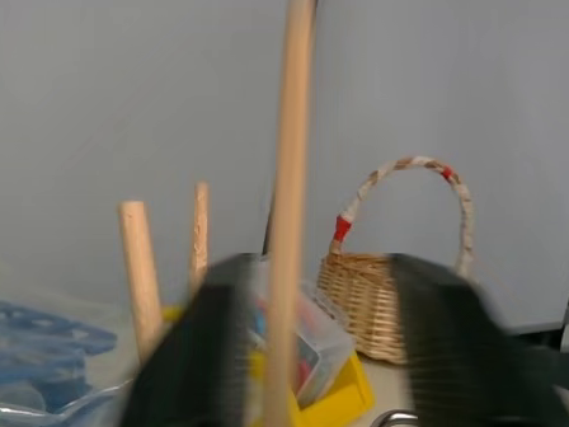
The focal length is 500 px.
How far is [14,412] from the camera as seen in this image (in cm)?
24.1

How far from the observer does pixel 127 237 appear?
14.4 centimetres

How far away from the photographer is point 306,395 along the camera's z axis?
0.39m

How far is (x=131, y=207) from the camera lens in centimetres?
14.3

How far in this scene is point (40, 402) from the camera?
0.835 feet

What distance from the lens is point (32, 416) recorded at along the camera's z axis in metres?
0.24

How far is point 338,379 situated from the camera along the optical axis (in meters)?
0.46

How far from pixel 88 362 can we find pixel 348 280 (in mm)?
362

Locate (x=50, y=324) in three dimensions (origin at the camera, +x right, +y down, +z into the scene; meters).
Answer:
(-0.156, 0.074, 0.329)

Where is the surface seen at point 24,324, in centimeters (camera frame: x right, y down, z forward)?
(-16.9, 7.2, 32.0)

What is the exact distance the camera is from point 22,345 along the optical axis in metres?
0.30

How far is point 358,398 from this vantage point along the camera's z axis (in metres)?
0.44

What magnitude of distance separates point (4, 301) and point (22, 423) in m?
0.14

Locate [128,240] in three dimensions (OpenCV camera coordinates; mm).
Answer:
(-45, 8, 144)
